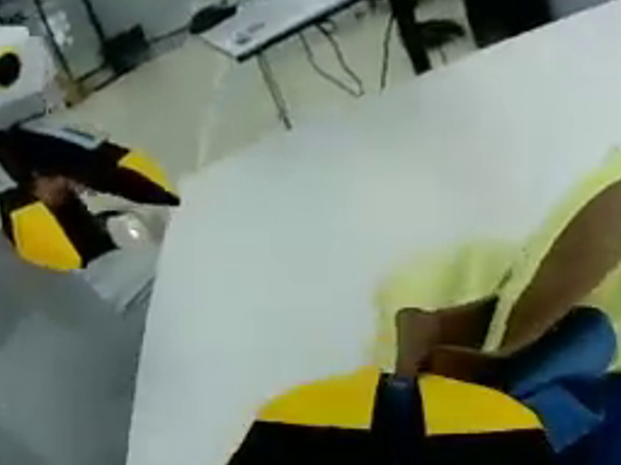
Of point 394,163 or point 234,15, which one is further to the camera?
point 234,15

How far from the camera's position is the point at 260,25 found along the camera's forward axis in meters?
0.686

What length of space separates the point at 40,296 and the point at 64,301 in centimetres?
2.2

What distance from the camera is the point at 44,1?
17.239ft

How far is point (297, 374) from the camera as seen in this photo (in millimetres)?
315

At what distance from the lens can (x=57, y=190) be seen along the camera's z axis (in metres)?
0.335

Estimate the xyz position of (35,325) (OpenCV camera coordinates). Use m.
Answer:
(-0.207, 0.077, 0.343)

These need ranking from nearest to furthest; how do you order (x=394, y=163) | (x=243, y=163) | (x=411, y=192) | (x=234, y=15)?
1. (x=411, y=192)
2. (x=394, y=163)
3. (x=243, y=163)
4. (x=234, y=15)

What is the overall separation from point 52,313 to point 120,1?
604.7cm

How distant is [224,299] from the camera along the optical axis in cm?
40.9

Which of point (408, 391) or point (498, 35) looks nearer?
point (408, 391)

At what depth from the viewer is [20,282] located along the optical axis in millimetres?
354

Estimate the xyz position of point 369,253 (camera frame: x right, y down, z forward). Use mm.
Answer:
(44, 16, 382)

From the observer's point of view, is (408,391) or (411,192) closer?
(408,391)

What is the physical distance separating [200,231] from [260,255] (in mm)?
108

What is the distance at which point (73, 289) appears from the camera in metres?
0.395

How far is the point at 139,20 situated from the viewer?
545.9 cm

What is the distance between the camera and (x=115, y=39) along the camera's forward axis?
5553 millimetres

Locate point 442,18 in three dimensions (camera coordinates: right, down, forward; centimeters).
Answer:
(96.9, -158.9, 348.6)

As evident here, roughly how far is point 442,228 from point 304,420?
11.60 inches

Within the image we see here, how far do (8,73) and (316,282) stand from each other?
0.260 metres

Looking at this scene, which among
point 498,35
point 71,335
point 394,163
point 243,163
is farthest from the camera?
point 498,35

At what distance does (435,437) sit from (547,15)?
267.0 centimetres
